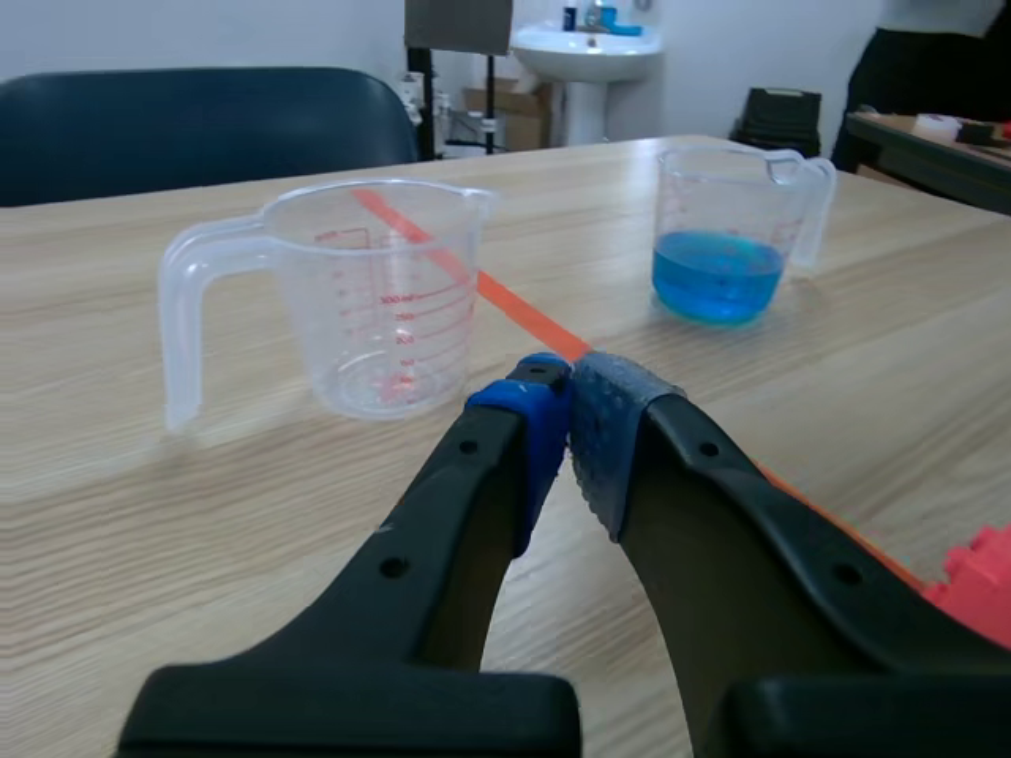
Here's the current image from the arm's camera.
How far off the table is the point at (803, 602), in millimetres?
118 millimeters
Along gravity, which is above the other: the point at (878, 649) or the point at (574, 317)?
The point at (878, 649)
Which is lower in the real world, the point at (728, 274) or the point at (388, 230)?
The point at (728, 274)
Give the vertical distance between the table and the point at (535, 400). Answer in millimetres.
108 millimeters
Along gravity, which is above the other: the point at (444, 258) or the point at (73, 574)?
The point at (444, 258)
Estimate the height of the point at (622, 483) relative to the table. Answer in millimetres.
95 millimeters
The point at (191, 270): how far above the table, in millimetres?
74 millimeters
